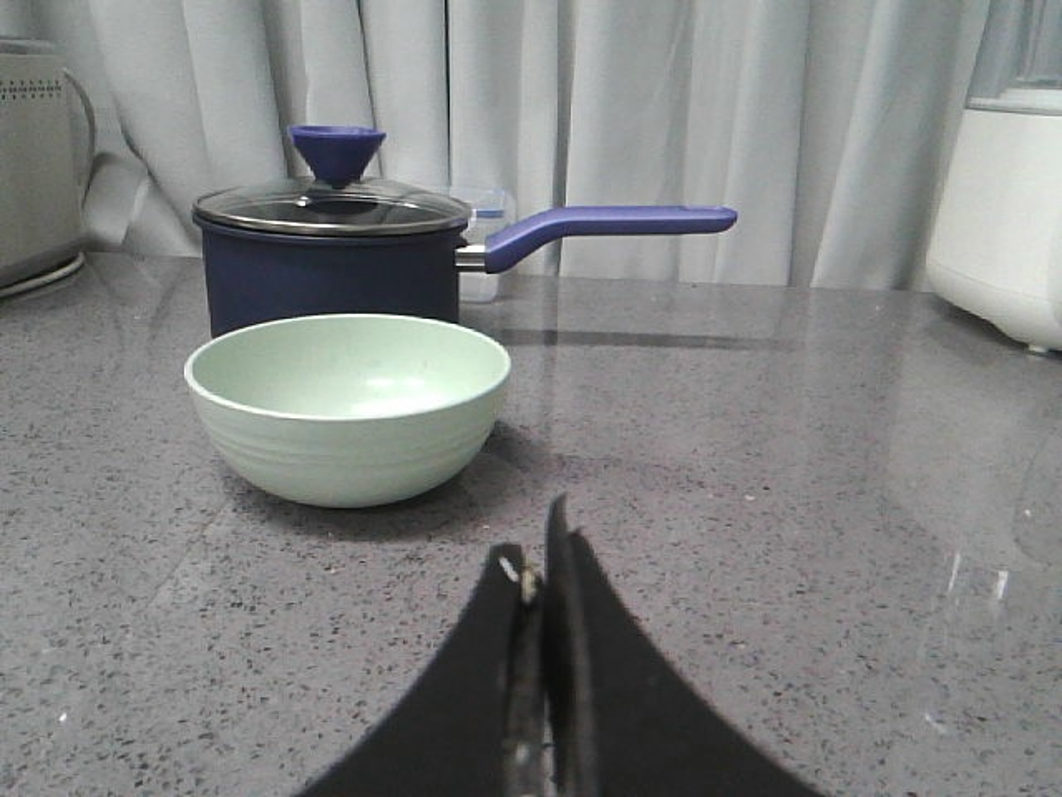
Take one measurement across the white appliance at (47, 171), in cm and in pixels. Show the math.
Actual size ≈ 18.0 cm
Edges: (47, 42), (47, 281)
Size in pixels = 281 - 42 = 239 px
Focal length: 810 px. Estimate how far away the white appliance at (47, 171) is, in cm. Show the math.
Distance = focal length × actual size / size in pixels = 810 × 18.0 / 239 = 61.0 cm
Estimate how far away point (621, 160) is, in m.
0.710
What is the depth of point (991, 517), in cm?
35.3
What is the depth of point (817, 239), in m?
0.741
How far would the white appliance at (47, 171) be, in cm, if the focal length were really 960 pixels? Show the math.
Distance = focal length × actual size / size in pixels = 960 × 18.0 / 239 = 72.3 cm
